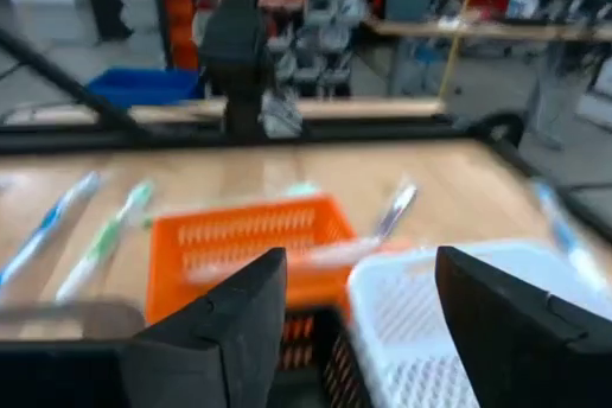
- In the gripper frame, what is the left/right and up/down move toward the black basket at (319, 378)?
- 0.013 m to the left, then 0.149 m down.
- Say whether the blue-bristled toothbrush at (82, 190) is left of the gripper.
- Yes.
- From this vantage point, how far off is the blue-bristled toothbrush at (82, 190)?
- 0.423 m.
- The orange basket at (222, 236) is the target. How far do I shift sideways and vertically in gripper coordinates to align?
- 0.098 m to the left, then 0.093 m down.
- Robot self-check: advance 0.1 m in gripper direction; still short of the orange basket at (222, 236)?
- Yes.
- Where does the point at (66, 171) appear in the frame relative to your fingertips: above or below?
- Above.
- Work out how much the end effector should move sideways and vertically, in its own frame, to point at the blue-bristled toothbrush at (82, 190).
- 0.279 m to the left, then 0.087 m down.
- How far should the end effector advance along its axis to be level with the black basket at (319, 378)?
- 0.101 m.
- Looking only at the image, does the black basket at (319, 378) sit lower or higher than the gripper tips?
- Lower.
